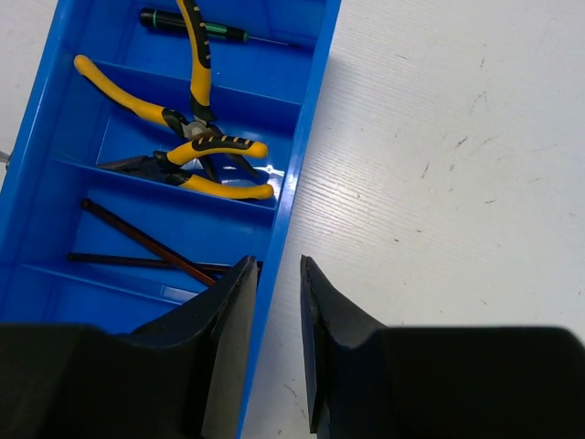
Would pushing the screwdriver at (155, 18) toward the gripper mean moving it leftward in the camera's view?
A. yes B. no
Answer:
B
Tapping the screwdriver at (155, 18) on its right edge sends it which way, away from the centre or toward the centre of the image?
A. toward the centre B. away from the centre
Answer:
B
